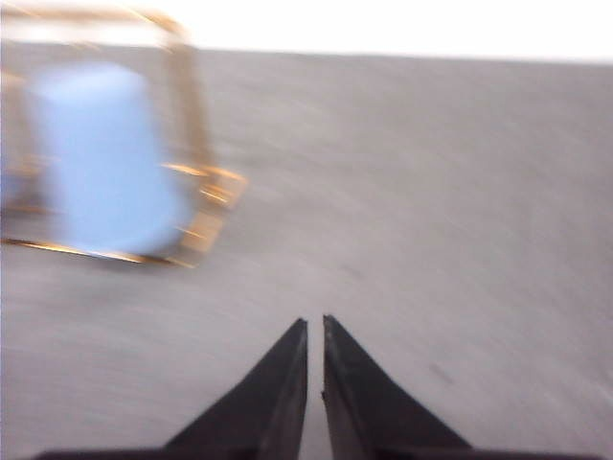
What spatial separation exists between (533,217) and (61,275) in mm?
387

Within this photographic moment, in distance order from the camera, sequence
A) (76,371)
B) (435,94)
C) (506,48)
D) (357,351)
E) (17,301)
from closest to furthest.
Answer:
(357,351) → (76,371) → (17,301) → (435,94) → (506,48)

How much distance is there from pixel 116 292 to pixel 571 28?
62.7 centimetres

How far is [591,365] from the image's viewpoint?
0.878 feet

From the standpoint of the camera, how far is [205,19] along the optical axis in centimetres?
68.4

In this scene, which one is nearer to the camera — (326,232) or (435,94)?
(326,232)

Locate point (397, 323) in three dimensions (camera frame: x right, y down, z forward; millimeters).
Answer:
(57, 64, 295)

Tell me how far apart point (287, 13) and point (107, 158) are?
1.592ft

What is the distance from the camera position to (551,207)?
376 mm

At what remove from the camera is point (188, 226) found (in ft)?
1.237

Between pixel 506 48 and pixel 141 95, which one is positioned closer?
pixel 141 95

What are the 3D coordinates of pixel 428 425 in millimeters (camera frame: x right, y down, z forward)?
(19, 33, 73)

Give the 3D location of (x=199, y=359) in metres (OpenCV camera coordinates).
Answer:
(-0.074, 0.085, 0.280)

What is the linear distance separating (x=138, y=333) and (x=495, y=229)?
0.939 feet

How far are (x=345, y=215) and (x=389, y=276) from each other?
0.257 ft

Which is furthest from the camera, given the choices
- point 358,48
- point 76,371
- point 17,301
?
point 358,48

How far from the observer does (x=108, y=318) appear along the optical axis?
0.308 meters

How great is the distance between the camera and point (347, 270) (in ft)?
1.092

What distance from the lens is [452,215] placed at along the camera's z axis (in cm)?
37.5

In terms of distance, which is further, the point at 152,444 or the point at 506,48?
the point at 506,48

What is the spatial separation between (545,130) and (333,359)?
46.4cm

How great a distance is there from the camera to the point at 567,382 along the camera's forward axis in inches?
10.21

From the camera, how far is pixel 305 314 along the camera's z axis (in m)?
0.304
